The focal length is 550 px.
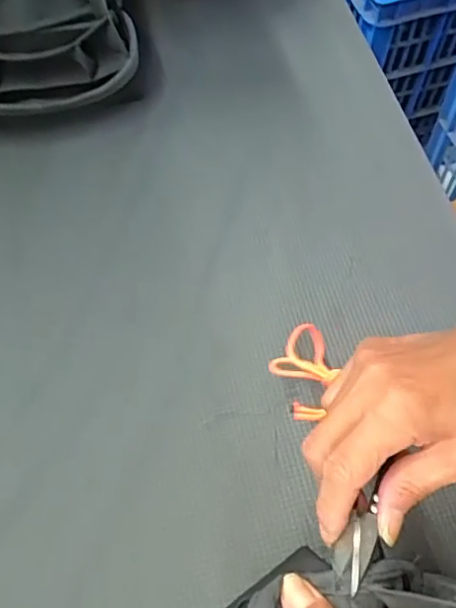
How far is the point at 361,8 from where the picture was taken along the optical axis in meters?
1.108

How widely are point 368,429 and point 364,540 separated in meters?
0.056

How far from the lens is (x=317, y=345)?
377mm

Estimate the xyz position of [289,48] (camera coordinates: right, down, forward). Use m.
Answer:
(0.059, -0.243, 0.527)

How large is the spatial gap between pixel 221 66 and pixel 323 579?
43.7 centimetres

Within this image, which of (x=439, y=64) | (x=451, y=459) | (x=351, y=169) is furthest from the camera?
(x=439, y=64)

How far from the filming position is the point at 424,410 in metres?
0.228

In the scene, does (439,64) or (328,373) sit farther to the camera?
(439,64)

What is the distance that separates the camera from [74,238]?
47.0 centimetres

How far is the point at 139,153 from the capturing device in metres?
0.486

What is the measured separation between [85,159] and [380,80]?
10.60 inches

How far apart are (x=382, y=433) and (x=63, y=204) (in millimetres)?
345

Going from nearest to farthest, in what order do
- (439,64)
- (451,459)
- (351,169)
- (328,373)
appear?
(451,459), (328,373), (351,169), (439,64)

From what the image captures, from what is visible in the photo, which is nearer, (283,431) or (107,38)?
(283,431)

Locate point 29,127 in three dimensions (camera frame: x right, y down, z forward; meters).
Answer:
(-0.173, -0.153, 0.487)

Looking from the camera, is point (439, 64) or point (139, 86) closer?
point (139, 86)

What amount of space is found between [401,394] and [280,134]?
310 millimetres

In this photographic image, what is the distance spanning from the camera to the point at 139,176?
477 millimetres

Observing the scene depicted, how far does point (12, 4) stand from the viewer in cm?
49.9

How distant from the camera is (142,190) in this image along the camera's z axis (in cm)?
47.3

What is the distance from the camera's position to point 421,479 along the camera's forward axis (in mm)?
244

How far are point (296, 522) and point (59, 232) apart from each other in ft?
0.978

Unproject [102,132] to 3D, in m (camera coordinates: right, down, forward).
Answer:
(-0.111, -0.151, 0.493)
